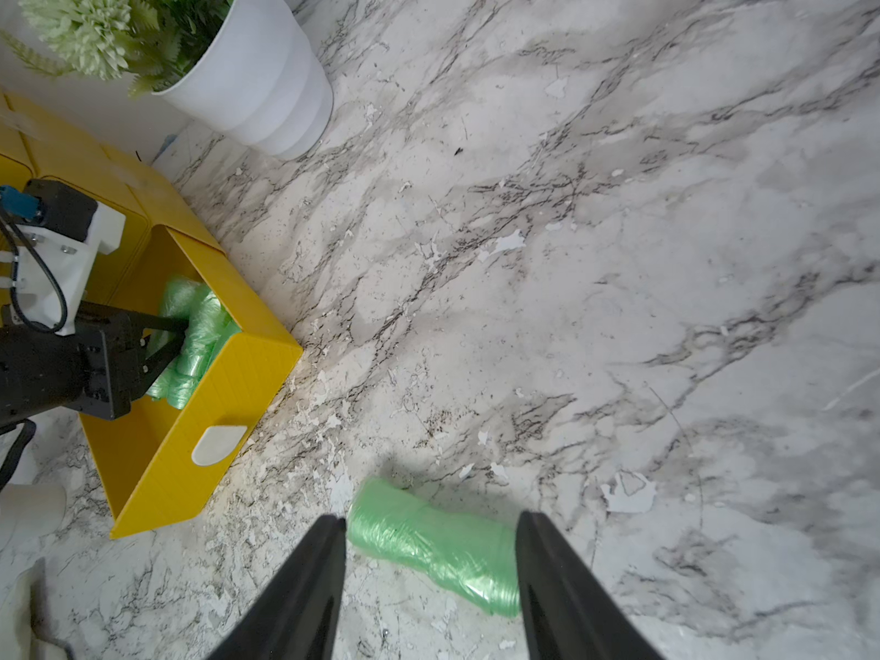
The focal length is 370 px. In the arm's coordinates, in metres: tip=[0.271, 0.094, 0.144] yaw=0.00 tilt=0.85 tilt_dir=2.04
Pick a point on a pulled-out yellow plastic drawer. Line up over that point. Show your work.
Pulled-out yellow plastic drawer: at (227, 389)
Spot straight below the gripper: (531, 484)
Offset right in the picture: about -0.211 m
Offset up in the picture: about 0.055 m
Picture right, in the arm's axes = (cos(yaw), sin(yaw)) = (cos(0.00), sin(0.00)) = (1.000, 0.000)
Picture up, in the arm's axes = (-sin(yaw), cos(yaw)) = (0.000, 1.000)
Move = offset right * picture right + offset up * picture up = -0.211 * (1.000, 0.000) + 0.055 * (0.000, 1.000) = (-0.211, 0.055) m
Target = tip + move = (0.271, 0.094) + (-0.211, 0.055) = (0.060, 0.149) m
Length of the move = sqrt((-0.211)^2 + 0.055^2) = 0.218 m
Already lined up (within 0.02 m)? 0.218 >= 0.02, so no
